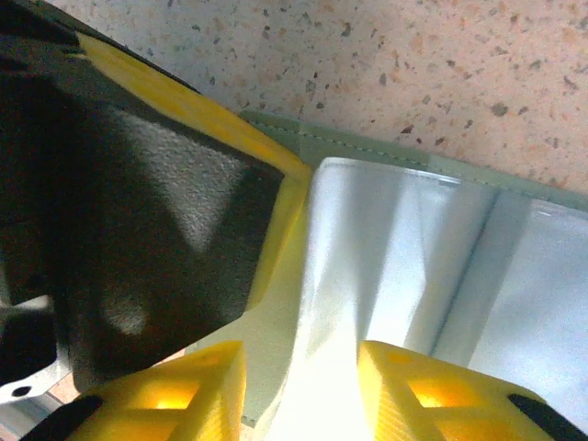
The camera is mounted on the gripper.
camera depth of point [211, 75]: 11.6 centimeters
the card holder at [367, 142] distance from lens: 10.4 centimeters
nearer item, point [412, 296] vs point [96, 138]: Point [96, 138]
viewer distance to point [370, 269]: 11.0 centimeters
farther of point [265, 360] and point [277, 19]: Point [265, 360]
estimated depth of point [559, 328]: 9.5 centimeters
